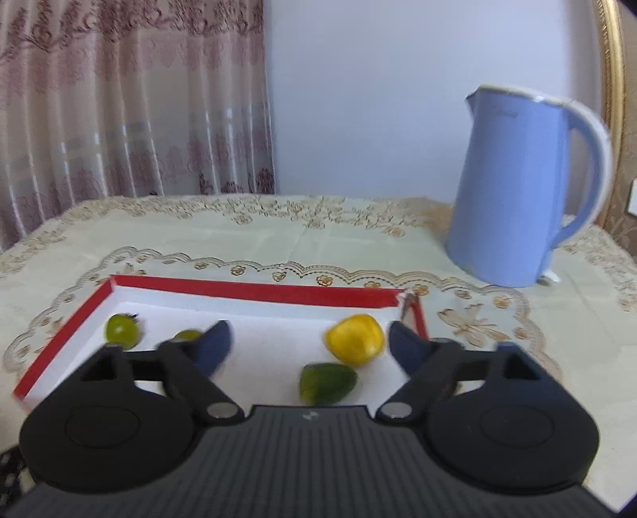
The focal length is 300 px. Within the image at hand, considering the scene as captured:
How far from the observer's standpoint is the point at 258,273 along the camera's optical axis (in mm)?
339

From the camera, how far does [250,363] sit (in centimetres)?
22.5

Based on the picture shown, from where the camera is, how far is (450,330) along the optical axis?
0.25 metres

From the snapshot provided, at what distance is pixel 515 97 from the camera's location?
0.723ft

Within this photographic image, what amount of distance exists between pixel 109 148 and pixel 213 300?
0.85m

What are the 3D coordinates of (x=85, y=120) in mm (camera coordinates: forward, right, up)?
(653, -702, 413)

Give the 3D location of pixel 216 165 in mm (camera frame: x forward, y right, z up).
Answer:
(1142, -388, 361)

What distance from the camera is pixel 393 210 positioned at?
0.49 meters

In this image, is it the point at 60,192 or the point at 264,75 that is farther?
the point at 264,75

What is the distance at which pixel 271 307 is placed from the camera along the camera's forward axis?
10.51 inches

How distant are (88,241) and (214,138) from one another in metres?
0.79

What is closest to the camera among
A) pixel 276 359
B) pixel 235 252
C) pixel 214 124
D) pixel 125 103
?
pixel 276 359

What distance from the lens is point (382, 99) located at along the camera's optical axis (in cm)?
96.9

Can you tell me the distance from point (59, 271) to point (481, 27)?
1.34m

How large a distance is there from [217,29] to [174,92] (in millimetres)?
334

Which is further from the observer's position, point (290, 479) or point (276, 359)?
point (276, 359)

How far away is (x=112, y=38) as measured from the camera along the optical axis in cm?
61.7

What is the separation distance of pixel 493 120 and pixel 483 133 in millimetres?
24

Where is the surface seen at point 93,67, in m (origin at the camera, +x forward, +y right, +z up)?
(0.578, -0.660, 0.563)

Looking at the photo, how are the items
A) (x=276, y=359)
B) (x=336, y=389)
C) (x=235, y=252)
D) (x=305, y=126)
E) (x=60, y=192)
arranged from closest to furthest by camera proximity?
1. (x=336, y=389)
2. (x=276, y=359)
3. (x=235, y=252)
4. (x=60, y=192)
5. (x=305, y=126)

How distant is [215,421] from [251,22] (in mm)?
1389

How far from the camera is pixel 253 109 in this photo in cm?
116.0
